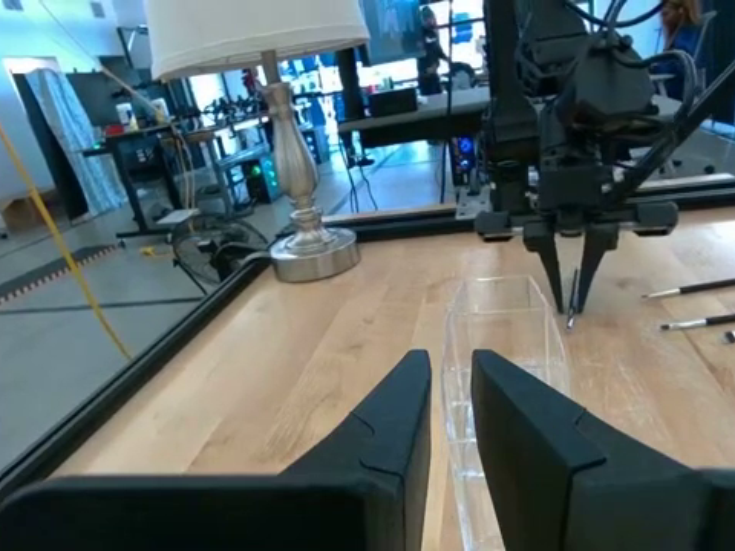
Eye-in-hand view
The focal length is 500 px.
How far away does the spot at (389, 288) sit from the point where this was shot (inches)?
about 24.2 inches
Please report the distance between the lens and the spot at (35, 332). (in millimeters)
about 3292 millimeters
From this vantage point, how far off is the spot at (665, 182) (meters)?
about 0.770 meters
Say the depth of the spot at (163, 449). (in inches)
about 15.8 inches
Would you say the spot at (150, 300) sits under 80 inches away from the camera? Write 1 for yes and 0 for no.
0
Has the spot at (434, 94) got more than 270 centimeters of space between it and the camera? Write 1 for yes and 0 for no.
0
